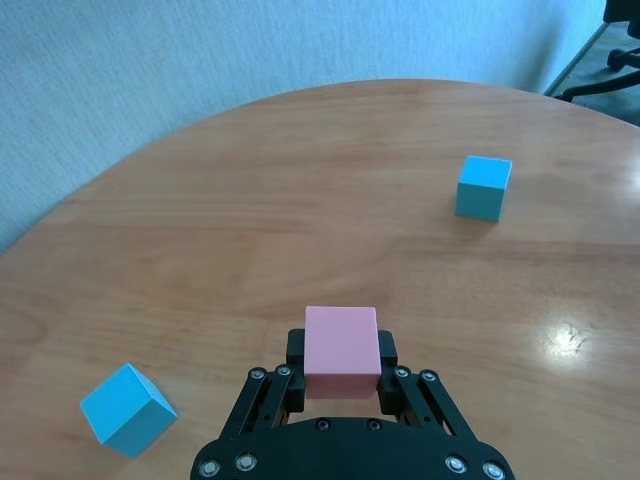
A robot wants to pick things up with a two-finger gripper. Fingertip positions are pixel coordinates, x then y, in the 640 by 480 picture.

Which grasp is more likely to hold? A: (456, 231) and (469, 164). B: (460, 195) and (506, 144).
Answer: A

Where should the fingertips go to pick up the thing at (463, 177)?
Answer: [[444, 191], [521, 203]]

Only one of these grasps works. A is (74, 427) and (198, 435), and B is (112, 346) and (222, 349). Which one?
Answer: A

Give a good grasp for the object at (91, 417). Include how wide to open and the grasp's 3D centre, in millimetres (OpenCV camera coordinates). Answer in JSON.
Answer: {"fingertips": [[97, 453], [178, 380]], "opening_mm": 53, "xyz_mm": [-99, 96, 219]}

